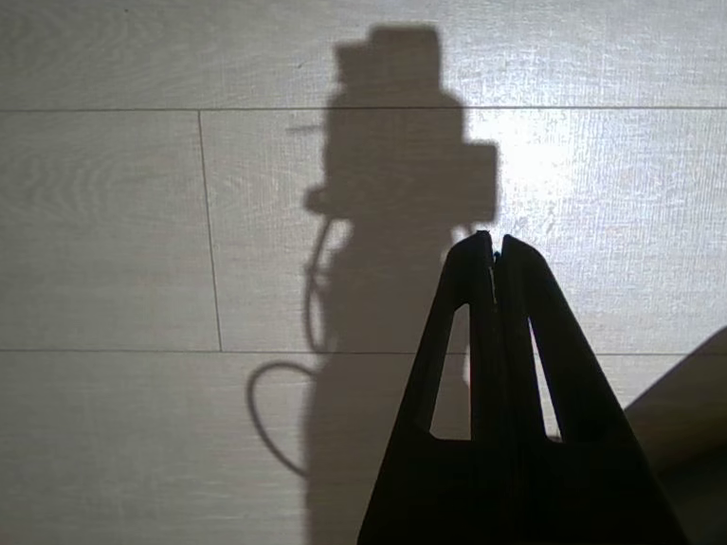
1. Which one is deeper in the image, point (213, 17) or point (203, 379)?
Point (203, 379).
2. Estimate depth: point (201, 467).
~571 millimetres.
3. Estimate how far from the lens point (239, 81) is.
~485 millimetres.
4. Estimate how far from the lens point (612, 220) is.
~468 millimetres.
5. Distance of point (409, 48) from the lens?
~461 millimetres.
